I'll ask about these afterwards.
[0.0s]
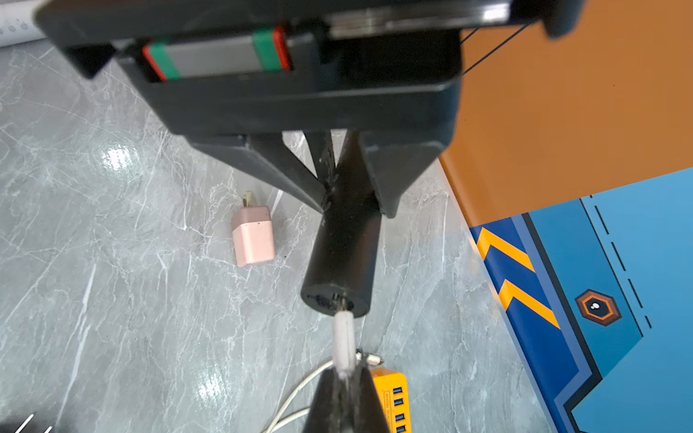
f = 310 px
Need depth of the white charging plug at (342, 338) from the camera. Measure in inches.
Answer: 3.8
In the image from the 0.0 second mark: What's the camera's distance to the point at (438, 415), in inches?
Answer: 14.7
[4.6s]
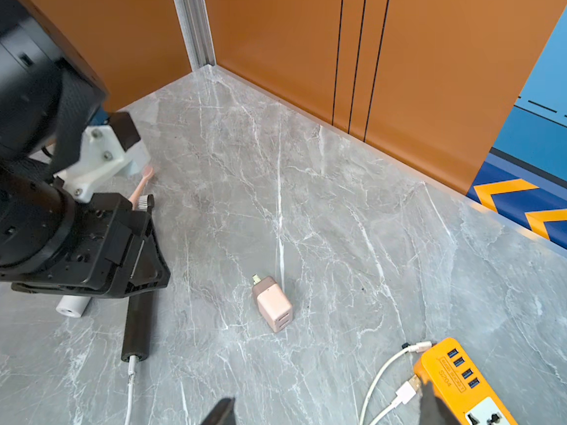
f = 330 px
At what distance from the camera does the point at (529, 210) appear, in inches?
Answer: 18.0
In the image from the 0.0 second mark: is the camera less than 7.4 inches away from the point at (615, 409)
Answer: no
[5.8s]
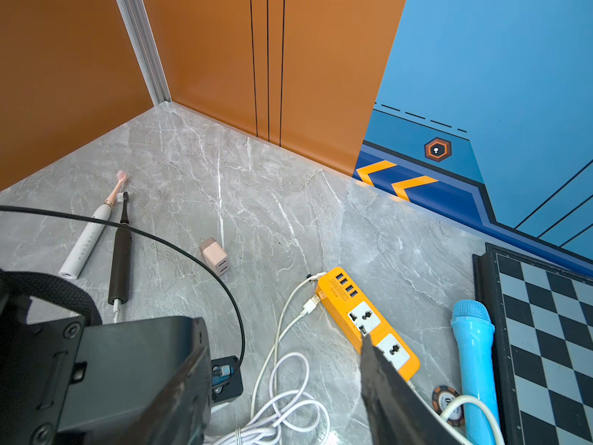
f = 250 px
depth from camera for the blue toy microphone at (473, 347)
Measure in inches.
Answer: 13.4
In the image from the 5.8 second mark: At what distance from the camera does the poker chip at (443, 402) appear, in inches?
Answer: 12.9
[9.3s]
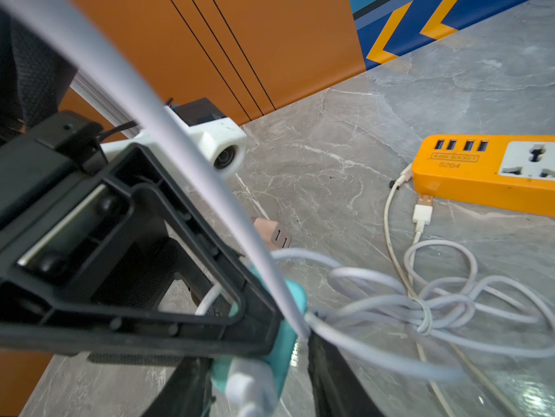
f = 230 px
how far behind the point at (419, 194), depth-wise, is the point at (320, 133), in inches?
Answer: 5.3
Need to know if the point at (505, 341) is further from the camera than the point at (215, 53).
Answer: no
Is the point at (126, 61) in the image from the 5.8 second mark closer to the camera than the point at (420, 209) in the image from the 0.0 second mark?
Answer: no
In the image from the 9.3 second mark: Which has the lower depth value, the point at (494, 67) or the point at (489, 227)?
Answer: point at (489, 227)
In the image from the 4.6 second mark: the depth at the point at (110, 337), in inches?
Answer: 15.4
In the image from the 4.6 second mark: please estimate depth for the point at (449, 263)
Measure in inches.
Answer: 16.5
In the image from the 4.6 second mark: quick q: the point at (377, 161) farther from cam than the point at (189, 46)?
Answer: no
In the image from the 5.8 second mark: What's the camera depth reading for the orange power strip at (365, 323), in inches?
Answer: 13.8
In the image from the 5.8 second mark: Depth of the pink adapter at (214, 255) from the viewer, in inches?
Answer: 15.0
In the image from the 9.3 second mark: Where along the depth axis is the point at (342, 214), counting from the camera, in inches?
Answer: 11.1
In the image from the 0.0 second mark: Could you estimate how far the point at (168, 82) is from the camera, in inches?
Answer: 2.5
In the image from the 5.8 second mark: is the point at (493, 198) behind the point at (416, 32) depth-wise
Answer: yes
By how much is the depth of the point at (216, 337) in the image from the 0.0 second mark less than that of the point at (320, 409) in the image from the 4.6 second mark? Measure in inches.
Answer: 2.3
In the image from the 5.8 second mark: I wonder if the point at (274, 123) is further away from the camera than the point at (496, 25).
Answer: yes
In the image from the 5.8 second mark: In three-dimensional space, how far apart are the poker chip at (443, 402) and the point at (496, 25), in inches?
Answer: 18.2
